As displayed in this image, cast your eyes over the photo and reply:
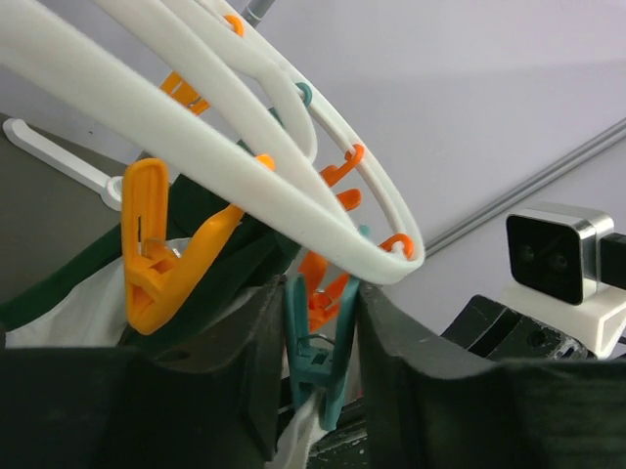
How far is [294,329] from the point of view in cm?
13.2

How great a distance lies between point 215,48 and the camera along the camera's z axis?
0.138m

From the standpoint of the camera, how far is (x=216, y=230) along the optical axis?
0.394 ft

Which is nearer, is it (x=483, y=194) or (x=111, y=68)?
(x=111, y=68)

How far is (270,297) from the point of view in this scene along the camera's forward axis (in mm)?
114

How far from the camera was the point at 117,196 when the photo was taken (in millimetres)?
643

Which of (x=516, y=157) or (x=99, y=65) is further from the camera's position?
(x=516, y=157)

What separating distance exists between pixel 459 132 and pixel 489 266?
1.220 feet

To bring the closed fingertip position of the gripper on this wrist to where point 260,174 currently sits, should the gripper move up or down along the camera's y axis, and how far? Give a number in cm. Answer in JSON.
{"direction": "up", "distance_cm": 3.4}

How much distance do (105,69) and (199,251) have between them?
0.064 m

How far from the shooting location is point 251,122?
0.355ft

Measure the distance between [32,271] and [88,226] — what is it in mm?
111

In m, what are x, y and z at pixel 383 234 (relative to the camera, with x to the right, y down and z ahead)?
(0.177, -0.003, 1.029)

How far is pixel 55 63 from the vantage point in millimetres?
67

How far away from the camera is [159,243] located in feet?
0.475

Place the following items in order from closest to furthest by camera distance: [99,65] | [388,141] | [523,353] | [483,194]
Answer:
[99,65], [523,353], [388,141], [483,194]

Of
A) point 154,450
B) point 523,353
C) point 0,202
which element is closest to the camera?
point 154,450

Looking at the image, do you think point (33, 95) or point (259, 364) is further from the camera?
point (33, 95)

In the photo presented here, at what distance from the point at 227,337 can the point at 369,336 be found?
0.032 m

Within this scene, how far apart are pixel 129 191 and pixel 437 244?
3.358 feet

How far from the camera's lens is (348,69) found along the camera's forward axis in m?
0.635

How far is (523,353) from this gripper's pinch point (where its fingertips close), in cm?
8.9

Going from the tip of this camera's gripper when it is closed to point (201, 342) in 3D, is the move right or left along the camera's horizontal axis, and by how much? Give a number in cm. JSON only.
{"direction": "left", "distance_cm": 2.7}

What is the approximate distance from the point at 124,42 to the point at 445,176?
678 mm

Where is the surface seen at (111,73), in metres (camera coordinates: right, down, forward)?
(-0.039, -0.031, 0.071)

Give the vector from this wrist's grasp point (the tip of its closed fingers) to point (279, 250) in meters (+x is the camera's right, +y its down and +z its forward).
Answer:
(-0.018, -0.012, 0.017)

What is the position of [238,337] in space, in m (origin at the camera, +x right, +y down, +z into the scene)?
(-0.018, 0.023, 0.086)
